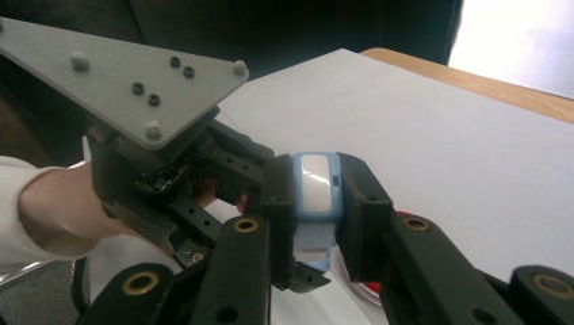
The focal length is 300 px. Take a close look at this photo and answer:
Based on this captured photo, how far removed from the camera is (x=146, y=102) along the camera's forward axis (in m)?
0.11

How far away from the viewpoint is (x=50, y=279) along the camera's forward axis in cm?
105.0

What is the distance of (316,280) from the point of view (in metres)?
0.15

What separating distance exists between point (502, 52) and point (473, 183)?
156.4cm

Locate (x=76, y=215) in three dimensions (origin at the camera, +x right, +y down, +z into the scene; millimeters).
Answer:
(-119, 31, 165)

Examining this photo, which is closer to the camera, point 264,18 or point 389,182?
point 389,182

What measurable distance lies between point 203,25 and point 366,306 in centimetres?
109.7

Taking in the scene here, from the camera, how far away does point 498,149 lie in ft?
1.02

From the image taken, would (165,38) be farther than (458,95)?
Yes

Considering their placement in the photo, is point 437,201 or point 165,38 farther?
point 165,38

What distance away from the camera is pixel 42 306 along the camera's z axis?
3.207 ft

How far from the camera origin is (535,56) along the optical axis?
1337mm

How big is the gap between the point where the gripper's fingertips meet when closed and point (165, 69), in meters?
0.07

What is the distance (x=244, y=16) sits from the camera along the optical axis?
1.09m

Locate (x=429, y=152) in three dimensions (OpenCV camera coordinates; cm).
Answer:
(15.7, -1.1, 32.1)

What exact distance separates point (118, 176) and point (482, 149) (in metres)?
0.34

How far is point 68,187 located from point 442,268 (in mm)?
194

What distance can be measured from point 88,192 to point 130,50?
8.9 centimetres

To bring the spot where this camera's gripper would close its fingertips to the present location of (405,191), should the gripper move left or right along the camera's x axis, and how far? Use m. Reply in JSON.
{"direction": "right", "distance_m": 0.105}

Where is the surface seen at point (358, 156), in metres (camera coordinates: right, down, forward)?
(0.080, -0.006, 0.331)

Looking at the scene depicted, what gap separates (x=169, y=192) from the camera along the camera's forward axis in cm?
14.7

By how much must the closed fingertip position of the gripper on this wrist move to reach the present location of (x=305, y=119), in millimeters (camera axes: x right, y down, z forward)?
(17, -65, 293)

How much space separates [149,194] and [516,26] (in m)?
1.77

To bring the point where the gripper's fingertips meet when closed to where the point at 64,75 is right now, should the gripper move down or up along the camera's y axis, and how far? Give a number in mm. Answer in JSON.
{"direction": "up", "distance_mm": 37}

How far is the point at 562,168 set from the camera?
0.28 meters

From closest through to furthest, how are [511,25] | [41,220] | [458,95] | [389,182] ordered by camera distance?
[41,220] → [389,182] → [458,95] → [511,25]

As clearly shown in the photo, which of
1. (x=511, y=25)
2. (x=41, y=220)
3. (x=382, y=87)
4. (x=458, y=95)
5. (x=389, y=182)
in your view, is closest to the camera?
(x=41, y=220)
